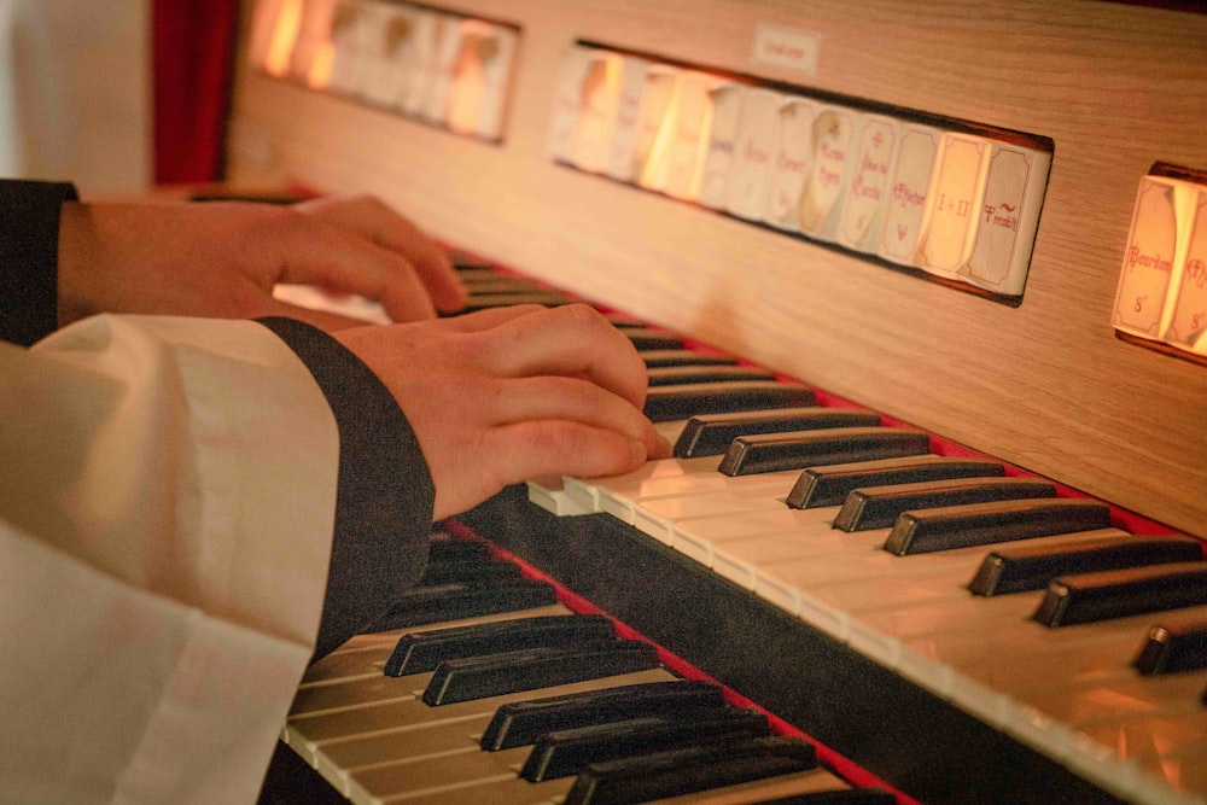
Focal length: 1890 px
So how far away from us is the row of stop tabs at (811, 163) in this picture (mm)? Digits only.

789

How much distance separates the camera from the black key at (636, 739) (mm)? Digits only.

649

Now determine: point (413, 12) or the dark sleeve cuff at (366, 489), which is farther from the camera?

point (413, 12)

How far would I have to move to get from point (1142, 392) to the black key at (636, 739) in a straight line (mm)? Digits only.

223

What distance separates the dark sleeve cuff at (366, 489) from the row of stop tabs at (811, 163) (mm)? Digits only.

268

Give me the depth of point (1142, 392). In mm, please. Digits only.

686

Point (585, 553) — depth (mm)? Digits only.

708

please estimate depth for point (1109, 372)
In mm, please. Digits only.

697

